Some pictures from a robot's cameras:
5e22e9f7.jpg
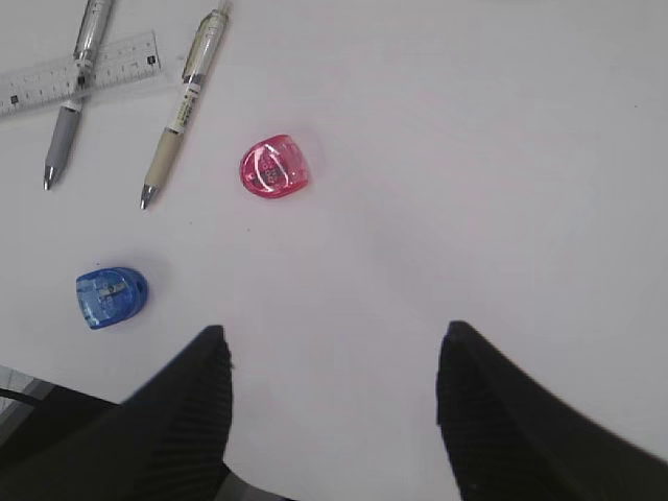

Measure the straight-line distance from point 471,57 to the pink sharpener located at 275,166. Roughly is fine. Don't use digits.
fifteen centimetres

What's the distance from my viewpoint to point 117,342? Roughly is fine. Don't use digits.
thirty-four centimetres

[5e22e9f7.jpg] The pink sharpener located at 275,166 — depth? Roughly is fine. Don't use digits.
thirty-two centimetres

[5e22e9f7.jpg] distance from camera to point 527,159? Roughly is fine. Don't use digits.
thirty-three centimetres

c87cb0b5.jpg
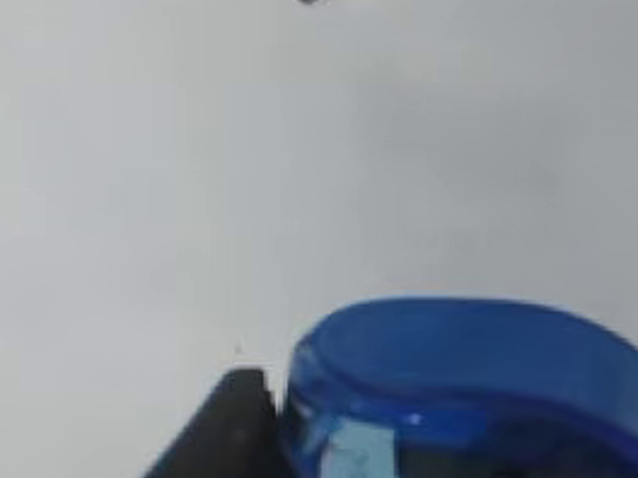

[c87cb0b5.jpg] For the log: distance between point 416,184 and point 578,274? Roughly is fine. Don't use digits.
three centimetres

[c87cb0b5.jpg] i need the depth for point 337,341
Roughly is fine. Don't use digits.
eleven centimetres

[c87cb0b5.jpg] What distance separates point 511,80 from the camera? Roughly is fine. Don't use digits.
seventeen centimetres

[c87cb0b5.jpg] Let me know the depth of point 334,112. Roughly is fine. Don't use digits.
eighteen centimetres

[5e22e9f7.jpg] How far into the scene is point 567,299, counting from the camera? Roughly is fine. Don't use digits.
thirty-three centimetres

